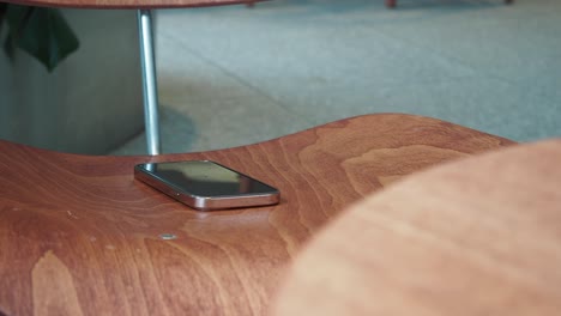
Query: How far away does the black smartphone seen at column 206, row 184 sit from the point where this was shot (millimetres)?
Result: around 1467 mm
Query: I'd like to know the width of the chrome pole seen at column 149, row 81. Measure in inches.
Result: around 0.6 in
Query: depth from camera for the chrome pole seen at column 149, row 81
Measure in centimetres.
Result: around 173.5 cm
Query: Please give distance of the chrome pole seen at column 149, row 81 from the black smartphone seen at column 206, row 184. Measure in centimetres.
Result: around 29.7 cm
